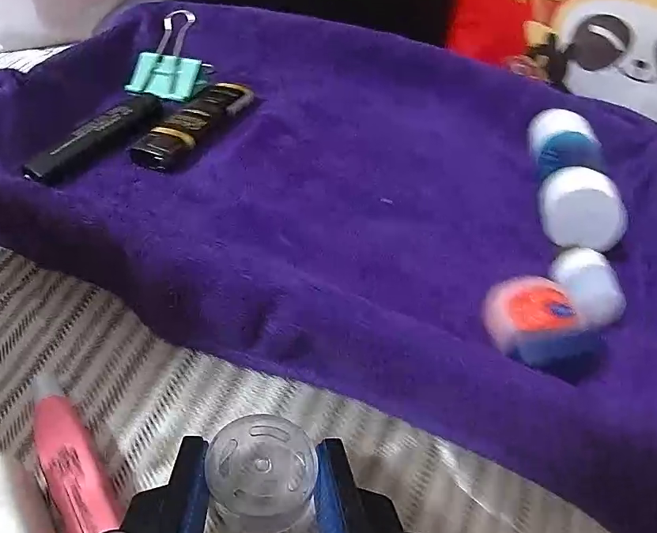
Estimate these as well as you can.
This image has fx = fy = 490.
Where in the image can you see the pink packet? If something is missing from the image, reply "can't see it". can't see it
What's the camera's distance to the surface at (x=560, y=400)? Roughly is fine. 11 centimeters
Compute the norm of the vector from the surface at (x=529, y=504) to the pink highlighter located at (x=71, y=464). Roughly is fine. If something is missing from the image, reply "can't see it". 13 centimeters
